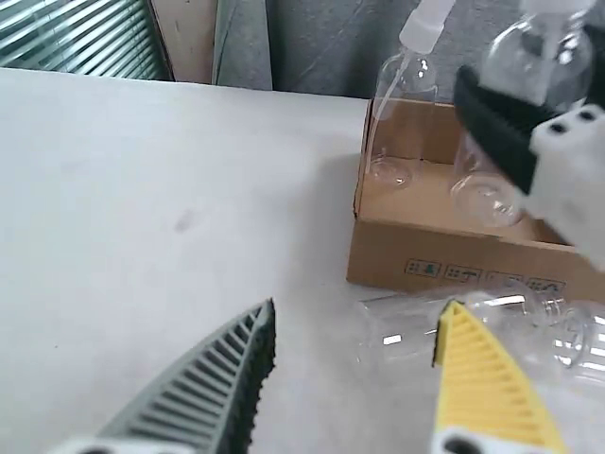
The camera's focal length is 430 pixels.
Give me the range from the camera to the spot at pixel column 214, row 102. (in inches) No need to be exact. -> 18 in
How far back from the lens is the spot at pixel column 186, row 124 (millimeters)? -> 431 mm
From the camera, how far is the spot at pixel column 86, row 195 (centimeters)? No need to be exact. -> 36 cm
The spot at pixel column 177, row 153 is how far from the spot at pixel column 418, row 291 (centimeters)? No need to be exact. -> 25 cm
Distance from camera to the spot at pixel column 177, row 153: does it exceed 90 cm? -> no
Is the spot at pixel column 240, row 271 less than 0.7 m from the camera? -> yes
